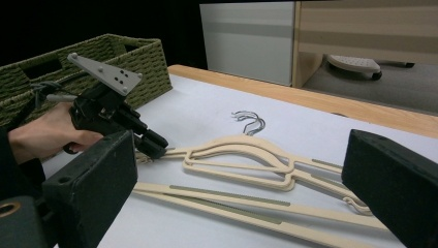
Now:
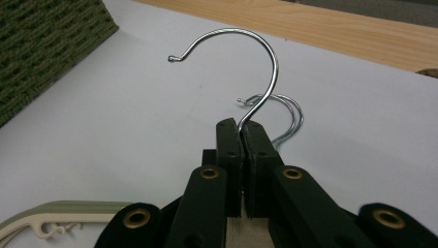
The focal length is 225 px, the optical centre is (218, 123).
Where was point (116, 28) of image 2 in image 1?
[171, 87]
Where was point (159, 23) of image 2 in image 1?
[196, 87]
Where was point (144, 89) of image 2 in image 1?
[186, 113]
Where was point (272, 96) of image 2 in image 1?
[251, 116]
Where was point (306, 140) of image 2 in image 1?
[265, 132]
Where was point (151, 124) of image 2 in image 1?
[189, 126]
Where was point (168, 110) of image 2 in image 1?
[199, 121]
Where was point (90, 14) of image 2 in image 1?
[161, 79]
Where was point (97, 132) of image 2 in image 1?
[160, 129]
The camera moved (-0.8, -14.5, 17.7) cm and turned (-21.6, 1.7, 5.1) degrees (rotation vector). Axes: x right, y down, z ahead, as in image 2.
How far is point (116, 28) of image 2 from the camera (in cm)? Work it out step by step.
In image 1: (171, 87)
Lens distortion: small
With the camera's turn undone = (171, 87) rotated by (21.6, -1.7, -5.1) degrees = (149, -5)
Disparity in x = 149 − 116 = 33 px
Pixels from centre = 149 − 218 = -69 px
Depth = (focal length × move right − pixels from centre × move ahead) / disparity = (225 × (-0.8) − (-69) × 17.7) / 33 = (-180 − (-1221.3)) / 33 = 1041.3 / 33 = 31.6 cm
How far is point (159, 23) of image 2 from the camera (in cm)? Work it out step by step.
In image 1: (196, 87)
Lens distortion: small
With the camera's turn undone = (196, 87) rotated by (21.6, -1.7, -5.1) degrees = (178, -8)
Disparity in y = -8 − 23 = -31 px
Pixels from centre = -8 − 123 = -131 px
Depth = (focal length × move down − pixels from centre × move ahead) / disparity = (225 × (-14.5) − (-131) × 17.7) / (-31) = (-3262.5 − (-2318.7)) / (-31) = -943.8 / (-31) = 30.4 cm
